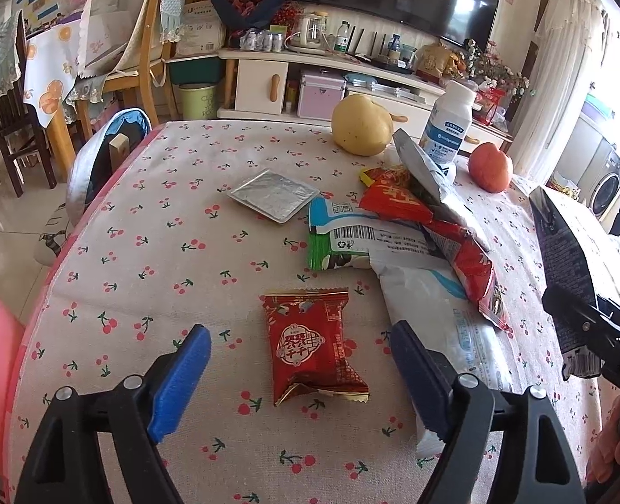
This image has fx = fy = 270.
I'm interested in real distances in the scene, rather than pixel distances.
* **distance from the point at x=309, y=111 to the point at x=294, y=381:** 135.0 cm
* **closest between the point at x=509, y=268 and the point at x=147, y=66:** the point at x=509, y=268
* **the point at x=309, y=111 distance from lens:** 123.1 cm
